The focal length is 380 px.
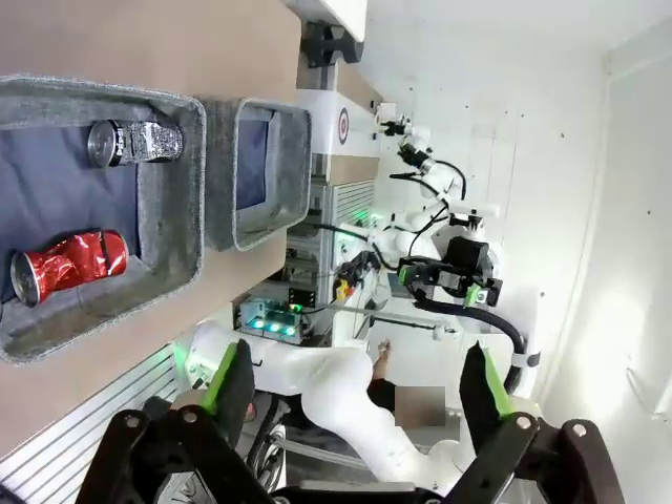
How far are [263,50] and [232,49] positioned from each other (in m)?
0.11

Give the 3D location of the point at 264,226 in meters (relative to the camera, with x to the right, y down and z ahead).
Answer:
(-0.124, -0.064, 0.719)

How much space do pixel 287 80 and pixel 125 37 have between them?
0.47 meters

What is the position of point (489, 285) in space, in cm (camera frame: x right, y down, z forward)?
(24.3, 3.8, 54.1)

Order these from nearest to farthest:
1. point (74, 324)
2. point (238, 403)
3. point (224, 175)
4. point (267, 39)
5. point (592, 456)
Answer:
point (592, 456) < point (238, 403) < point (74, 324) < point (224, 175) < point (267, 39)

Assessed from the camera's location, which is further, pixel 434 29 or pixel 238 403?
pixel 434 29

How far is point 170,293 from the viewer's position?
452 millimetres

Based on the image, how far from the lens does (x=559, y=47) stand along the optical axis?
2197mm

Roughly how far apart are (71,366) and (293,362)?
1.649 ft

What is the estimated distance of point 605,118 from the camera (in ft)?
7.33

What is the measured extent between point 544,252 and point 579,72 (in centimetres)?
144.1

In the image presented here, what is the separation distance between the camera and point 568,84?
7.409 ft

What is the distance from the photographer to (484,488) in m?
0.08

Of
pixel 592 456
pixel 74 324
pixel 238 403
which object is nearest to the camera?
pixel 592 456

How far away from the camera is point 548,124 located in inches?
93.77

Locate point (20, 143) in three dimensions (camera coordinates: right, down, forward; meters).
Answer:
(-0.312, -0.118, 0.281)

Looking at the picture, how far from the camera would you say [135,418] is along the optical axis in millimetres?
97

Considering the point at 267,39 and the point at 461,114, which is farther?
the point at 461,114

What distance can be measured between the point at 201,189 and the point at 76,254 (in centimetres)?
17.7

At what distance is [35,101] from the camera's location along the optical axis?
28.8cm

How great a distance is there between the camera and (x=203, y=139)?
0.44 metres

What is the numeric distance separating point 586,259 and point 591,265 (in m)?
0.07

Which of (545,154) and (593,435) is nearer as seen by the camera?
(593,435)
